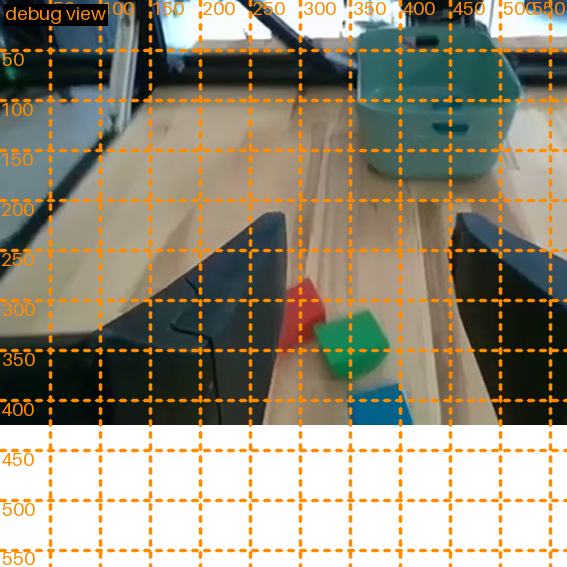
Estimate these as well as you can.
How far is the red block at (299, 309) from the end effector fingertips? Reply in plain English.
Roughly 23.1 cm.

